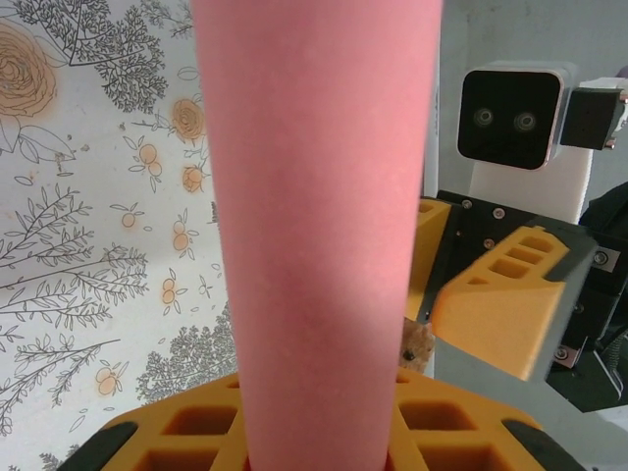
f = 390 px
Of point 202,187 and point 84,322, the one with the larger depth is point 202,187.
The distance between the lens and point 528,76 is 6.2 inches.
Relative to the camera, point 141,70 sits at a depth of 8.9 inches.
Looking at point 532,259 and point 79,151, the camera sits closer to point 532,259.
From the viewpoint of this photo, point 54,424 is 7.5 inches away.
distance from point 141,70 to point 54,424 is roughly 7.8 inches
